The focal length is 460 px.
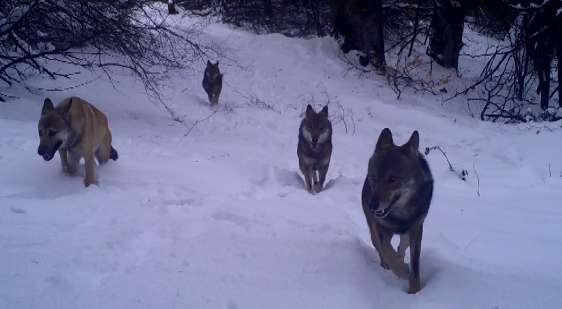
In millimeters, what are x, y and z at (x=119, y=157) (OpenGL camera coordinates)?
(-2780, -54, -7902)

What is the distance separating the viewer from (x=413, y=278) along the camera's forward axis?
3.94 m

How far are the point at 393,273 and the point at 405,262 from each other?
0.27 meters

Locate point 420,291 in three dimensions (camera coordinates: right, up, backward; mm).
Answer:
(1131, -1114, -3729)

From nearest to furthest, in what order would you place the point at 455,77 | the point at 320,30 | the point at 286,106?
the point at 286,106, the point at 455,77, the point at 320,30

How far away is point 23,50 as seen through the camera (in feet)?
33.1

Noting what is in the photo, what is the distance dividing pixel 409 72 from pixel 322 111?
32.5 feet

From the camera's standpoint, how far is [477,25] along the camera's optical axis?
18031mm

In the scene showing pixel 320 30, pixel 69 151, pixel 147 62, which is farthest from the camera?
pixel 320 30

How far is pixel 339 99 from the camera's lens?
1552cm

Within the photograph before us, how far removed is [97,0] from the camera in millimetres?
10758

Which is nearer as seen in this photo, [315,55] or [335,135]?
[335,135]

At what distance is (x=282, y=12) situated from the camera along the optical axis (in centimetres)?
2370

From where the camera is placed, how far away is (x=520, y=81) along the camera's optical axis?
14148mm

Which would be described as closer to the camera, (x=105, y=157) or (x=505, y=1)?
(x=105, y=157)

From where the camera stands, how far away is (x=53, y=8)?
9.97 metres

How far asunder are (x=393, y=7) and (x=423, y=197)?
18.3m

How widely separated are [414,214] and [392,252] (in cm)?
39

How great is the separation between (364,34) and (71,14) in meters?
11.8

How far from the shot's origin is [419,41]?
2144 cm

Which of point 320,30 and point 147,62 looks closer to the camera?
point 147,62

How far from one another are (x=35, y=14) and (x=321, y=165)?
23.5 feet

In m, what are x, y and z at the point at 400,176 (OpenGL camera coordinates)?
(1.03, -0.19, -3.96)
